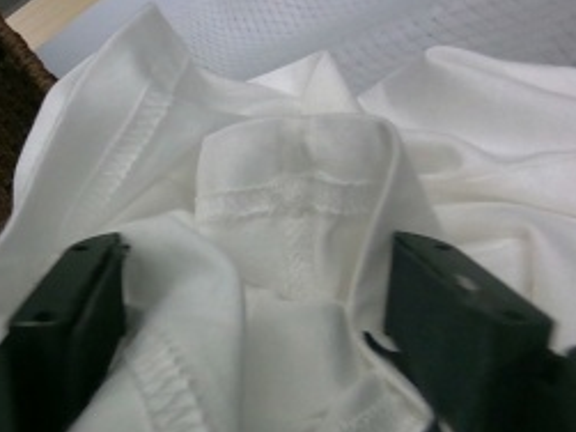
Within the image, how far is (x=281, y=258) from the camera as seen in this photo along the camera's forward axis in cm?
10.0

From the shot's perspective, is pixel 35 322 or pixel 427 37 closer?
pixel 35 322

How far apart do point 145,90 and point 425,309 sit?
80 mm

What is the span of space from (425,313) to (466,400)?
1.5 cm

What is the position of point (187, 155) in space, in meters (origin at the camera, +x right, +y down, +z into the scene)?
(-0.025, -0.015, 0.121)

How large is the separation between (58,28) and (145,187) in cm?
31.7

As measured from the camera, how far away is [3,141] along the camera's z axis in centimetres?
30.6

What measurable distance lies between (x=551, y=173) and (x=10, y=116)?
31.5 centimetres

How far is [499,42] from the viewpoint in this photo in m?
0.288

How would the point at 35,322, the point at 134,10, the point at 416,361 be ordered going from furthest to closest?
the point at 134,10 > the point at 416,361 > the point at 35,322

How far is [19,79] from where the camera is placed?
330mm

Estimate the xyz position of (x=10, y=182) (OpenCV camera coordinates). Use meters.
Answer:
(-0.171, -0.021, 0.288)

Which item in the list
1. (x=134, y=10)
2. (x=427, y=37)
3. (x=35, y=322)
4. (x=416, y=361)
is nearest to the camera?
(x=35, y=322)

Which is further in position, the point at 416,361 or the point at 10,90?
the point at 10,90

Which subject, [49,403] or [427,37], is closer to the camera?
[49,403]

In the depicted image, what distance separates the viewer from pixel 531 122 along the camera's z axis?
0.157 m

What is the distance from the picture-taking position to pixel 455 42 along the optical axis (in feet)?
0.959

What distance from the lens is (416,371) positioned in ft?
0.262

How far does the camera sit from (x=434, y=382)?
75mm

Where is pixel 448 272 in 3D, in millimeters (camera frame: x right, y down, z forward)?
(24, 9, 78)

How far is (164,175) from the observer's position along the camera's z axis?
0.392 ft

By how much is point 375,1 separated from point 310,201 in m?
0.254

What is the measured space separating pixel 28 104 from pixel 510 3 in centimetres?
30.0
